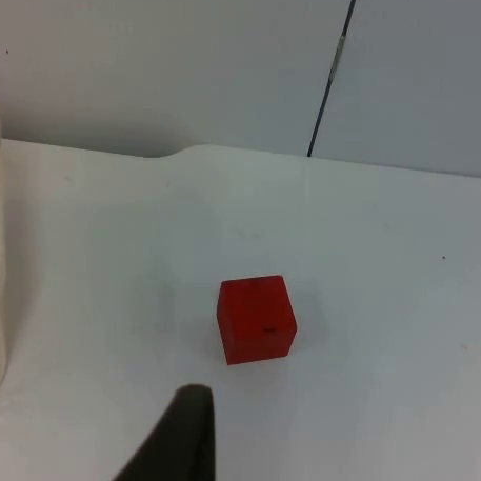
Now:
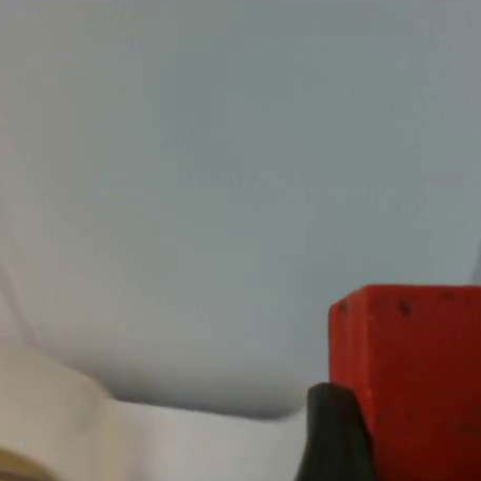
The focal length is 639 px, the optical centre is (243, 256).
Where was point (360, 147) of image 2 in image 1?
out of view
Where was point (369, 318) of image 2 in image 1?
moved
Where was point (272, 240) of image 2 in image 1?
out of view
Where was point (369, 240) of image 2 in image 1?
out of view
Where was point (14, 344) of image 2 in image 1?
out of view
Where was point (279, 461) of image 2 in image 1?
[153, 195]
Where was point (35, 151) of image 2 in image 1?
out of view
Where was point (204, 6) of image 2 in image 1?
out of view
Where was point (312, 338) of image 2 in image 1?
[186, 69]
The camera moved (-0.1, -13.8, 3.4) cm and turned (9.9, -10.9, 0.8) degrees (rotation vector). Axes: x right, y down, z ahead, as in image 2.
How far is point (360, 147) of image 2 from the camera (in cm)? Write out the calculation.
Same point in image 1: out of view, so can't triangulate
Depth ≈ 40.7 cm
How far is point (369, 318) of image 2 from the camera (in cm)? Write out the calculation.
Same point in image 1: it moved, so can't triangulate
Depth ≈ 9.3 cm
